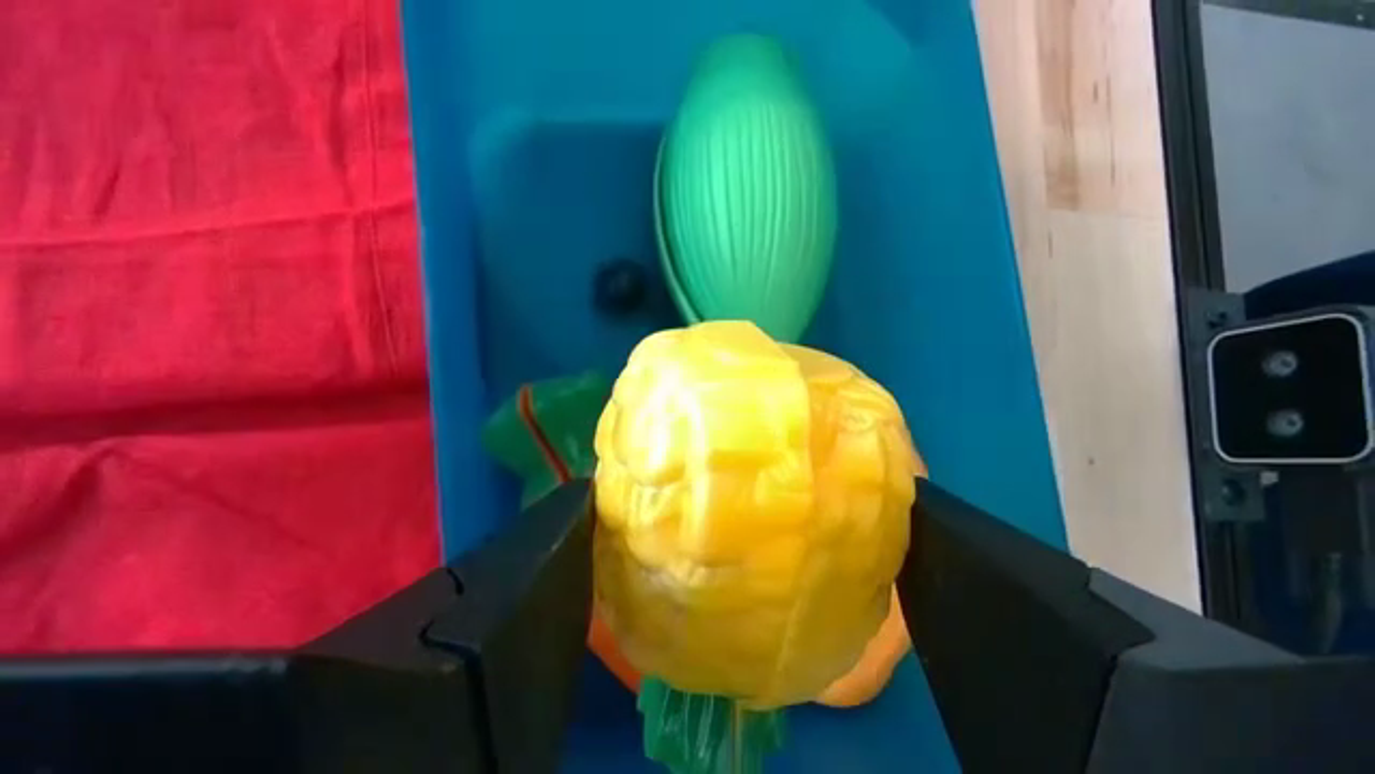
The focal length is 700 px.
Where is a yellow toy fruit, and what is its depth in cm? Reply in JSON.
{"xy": [757, 454], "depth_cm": 8.4}
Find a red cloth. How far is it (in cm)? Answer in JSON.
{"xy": [218, 474], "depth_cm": 17.0}
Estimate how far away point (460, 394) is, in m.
0.147
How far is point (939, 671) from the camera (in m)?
0.090
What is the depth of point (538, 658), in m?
0.076
